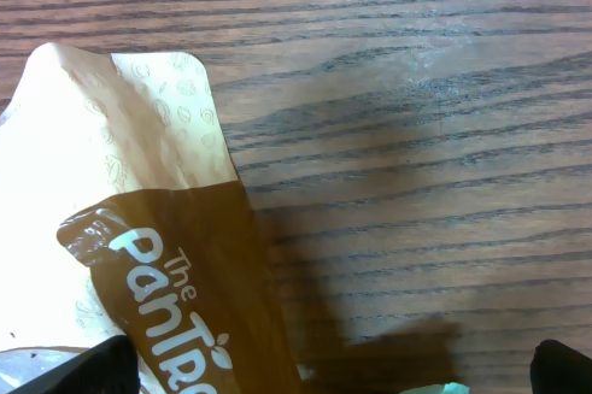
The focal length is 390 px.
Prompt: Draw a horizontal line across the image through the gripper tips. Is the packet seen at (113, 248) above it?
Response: Yes.

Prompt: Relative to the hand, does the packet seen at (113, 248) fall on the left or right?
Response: Left.

